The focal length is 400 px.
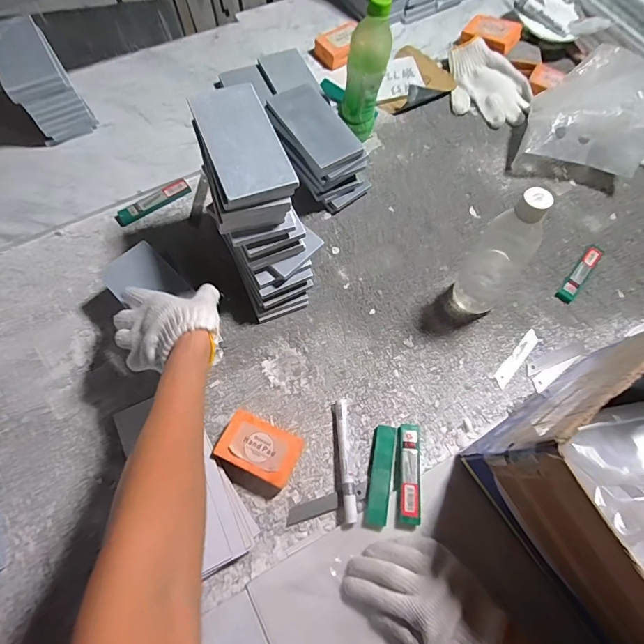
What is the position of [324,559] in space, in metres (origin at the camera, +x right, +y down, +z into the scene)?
(0.003, 0.272, 0.457)

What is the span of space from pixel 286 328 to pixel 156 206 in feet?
0.950

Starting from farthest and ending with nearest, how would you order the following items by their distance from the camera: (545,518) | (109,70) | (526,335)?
(109,70), (526,335), (545,518)

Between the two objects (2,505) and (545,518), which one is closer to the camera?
(545,518)

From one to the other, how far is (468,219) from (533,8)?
507mm

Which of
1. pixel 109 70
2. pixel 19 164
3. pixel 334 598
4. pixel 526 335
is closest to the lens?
pixel 334 598

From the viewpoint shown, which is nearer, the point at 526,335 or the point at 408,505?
the point at 408,505

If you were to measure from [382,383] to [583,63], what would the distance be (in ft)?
2.323

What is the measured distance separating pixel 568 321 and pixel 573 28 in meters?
0.655

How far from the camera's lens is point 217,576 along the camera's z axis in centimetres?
44.7

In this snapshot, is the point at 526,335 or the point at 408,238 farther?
the point at 408,238

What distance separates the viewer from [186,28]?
4.925ft

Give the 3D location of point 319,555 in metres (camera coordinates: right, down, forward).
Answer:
(-0.003, 0.269, 0.460)

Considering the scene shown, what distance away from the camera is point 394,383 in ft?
1.795

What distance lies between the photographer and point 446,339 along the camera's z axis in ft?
1.895

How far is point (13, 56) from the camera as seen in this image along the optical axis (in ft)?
1.914

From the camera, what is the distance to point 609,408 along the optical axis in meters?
0.476

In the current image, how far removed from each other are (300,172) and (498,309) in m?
0.362

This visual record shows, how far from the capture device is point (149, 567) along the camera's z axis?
0.209 metres

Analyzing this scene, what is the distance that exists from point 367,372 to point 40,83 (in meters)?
0.629

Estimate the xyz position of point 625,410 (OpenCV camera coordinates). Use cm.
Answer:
(36.1, 10.6, 47.4)

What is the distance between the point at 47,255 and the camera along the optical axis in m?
0.592

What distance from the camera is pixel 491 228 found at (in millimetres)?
524
